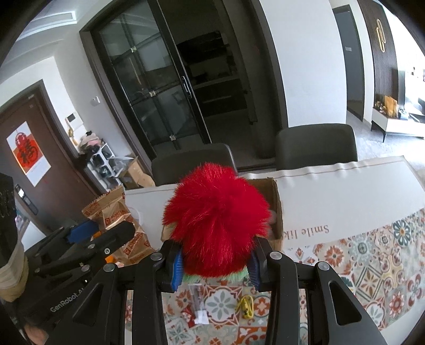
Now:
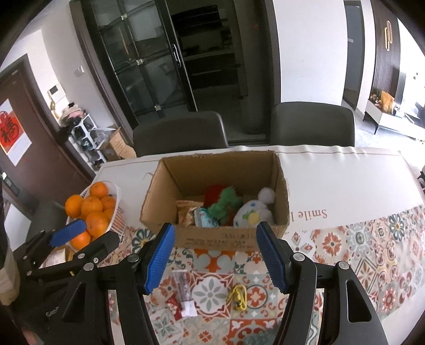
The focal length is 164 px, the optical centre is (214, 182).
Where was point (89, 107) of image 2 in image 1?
[106, 136]
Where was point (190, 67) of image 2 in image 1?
[201, 95]
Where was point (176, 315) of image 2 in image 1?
[189, 323]
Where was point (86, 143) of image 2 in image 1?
[105, 171]
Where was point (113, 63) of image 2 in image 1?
[127, 94]
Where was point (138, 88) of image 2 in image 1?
[152, 118]
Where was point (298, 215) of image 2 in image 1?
[302, 232]
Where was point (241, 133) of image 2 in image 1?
[254, 158]
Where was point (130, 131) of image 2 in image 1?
[148, 161]
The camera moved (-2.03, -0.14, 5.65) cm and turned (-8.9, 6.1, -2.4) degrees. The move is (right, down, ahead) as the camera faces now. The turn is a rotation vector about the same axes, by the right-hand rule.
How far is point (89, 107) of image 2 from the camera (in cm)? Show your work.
Match in image 1: (106, 136)
Lens distortion: too large to triangulate
Depth by eye ≈ 121.4 cm
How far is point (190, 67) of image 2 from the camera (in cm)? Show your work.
Match in image 1: (201, 95)
Lens distortion: too large to triangulate
Depth by eye ≈ 247.9 cm
